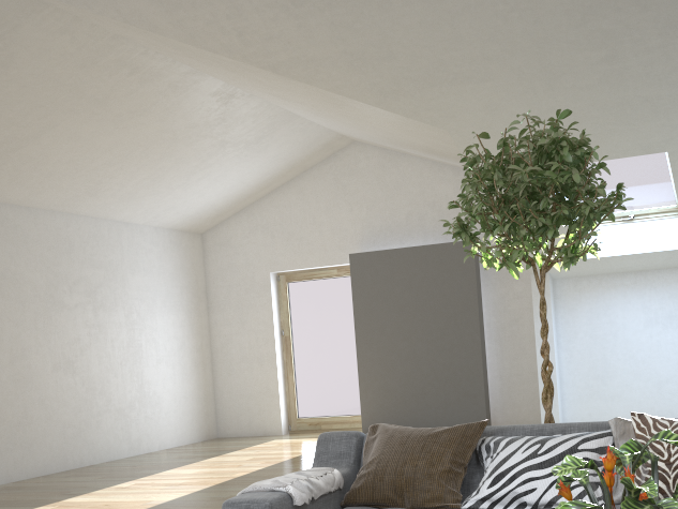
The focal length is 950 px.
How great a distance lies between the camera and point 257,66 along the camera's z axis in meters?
7.36

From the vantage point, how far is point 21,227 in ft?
32.9

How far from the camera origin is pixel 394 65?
7182 millimetres

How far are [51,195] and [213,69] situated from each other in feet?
8.88

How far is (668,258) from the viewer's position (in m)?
9.58

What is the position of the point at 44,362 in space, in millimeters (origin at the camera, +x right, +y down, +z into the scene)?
(-3053, 1134, 10032)

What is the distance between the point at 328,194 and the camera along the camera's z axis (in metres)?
12.4

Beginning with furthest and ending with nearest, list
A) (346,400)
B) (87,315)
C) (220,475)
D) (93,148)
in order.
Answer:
(346,400) > (87,315) > (93,148) > (220,475)

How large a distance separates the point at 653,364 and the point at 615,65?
158 inches

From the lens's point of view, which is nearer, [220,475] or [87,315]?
[220,475]

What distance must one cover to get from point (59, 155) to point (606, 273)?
5650 mm

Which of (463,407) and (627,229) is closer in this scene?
(627,229)

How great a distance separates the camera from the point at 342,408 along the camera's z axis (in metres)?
12.3

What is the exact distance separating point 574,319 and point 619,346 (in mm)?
560

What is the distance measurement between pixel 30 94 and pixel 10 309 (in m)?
2.48

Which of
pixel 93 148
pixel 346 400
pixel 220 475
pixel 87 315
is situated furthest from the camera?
pixel 346 400

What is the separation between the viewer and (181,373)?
40.2 ft

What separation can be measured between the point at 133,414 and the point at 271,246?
9.45 ft

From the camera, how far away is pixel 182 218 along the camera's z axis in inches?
483

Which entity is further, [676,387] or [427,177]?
[427,177]

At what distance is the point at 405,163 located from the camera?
471 inches

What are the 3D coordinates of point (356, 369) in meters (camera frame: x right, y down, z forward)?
(0.22, 1.49, 12.30)

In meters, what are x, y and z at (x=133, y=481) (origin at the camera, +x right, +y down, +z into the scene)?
(-1.87, 2.07, 8.63)
